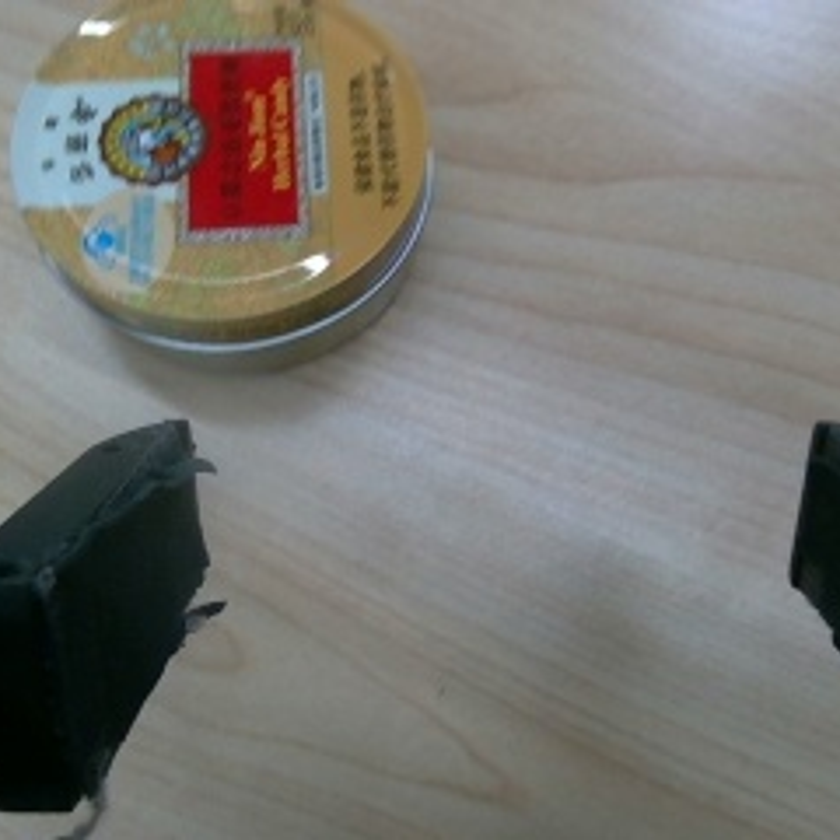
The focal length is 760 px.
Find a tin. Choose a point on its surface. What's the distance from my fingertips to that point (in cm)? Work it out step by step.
Where the fingertips would meet: pixel (496, 463), depth ≈ 11.2 cm
Tin: pixel (222, 155), depth ≈ 12.6 cm
Ahead = object depth − fingertip depth = 12.6 − 11.2 = 1.4 cm
Right of the fingertips ≈ -4.4 cm
Down from the fingertips ≈ -5.0 cm
Distance = √(ahead² + right² + down²) = √(1.4² + (-4.4)² + (-5.0)²) = 6.8 cm
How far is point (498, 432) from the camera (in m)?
0.138
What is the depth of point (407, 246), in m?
0.131
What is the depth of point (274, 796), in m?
0.118
